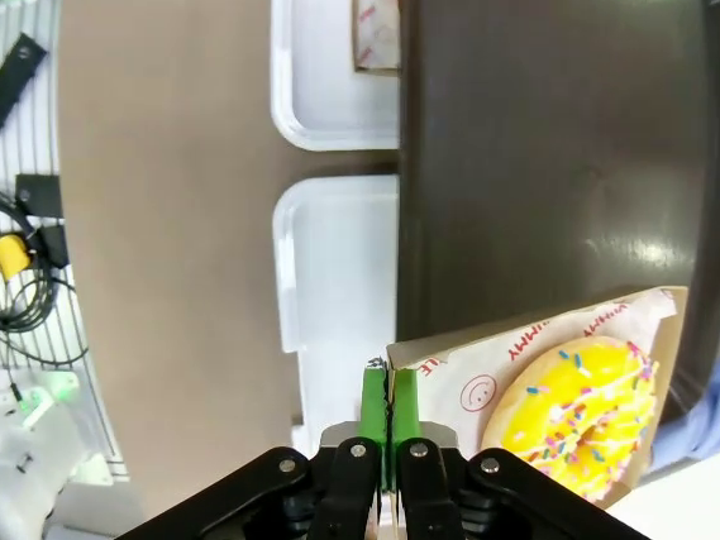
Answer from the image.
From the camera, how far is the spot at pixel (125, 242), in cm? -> The spot at pixel (125, 242) sits about 44.7cm away.
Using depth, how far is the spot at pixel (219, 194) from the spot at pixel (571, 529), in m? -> Around 0.437m, point to point.
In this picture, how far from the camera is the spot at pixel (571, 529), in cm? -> Its depth is about 7.0cm.
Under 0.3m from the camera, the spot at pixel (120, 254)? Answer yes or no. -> No
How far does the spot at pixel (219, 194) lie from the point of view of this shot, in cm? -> Close to 44.7cm.
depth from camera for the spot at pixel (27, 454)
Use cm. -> Depth: 49.8cm.
